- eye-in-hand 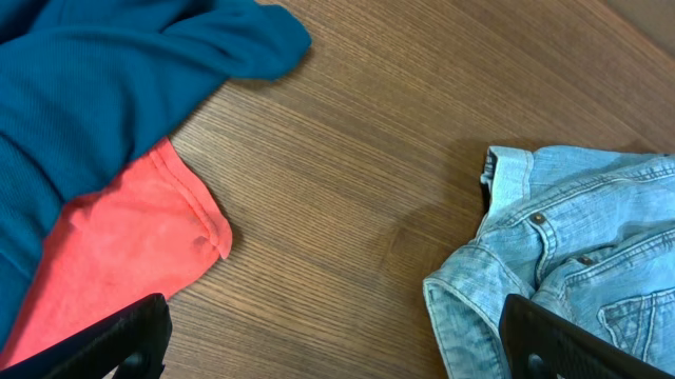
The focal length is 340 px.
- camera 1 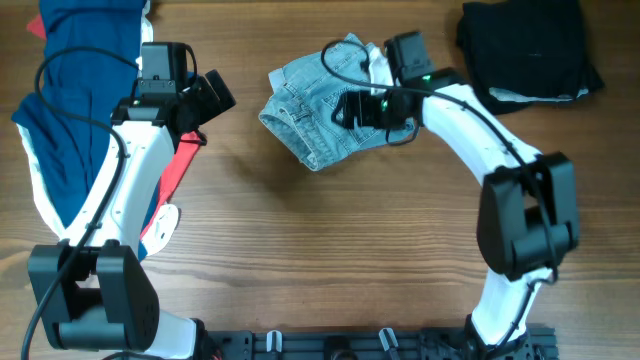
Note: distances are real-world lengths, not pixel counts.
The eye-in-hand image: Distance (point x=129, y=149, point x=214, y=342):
0.13 m
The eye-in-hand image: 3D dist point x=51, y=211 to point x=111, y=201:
0.03 m
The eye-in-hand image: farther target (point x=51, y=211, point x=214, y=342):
point x=214, y=342
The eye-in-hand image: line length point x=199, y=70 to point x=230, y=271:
0.13 m
